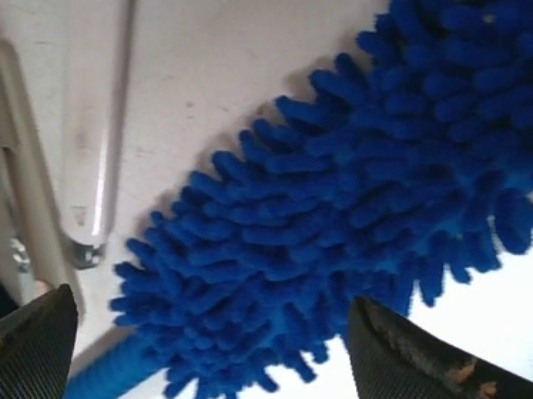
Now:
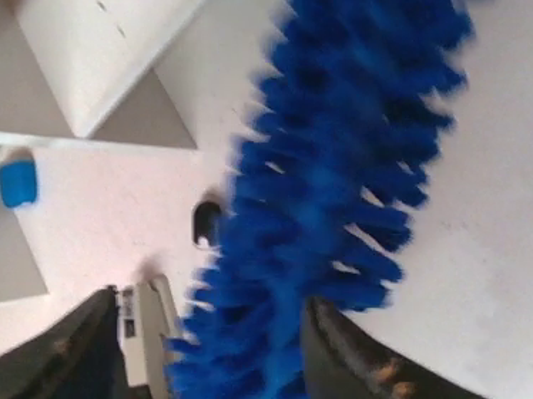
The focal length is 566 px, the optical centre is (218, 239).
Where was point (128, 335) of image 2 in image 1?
out of view
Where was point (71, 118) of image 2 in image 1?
out of view
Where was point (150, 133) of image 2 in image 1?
out of view
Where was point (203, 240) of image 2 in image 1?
out of view
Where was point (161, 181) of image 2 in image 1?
out of view
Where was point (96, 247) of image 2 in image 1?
out of view
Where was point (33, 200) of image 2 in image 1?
out of view
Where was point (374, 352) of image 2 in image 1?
on the gripper
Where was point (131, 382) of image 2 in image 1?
out of view
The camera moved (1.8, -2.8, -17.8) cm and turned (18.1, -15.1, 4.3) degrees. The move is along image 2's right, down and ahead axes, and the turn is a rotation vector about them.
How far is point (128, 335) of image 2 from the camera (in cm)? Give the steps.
Same point in image 1: out of view, so can't triangulate
Depth by eye: about 45.7 cm
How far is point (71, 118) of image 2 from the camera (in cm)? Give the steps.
Same point in image 1: out of view, so can't triangulate
Depth by eye: about 35.5 cm
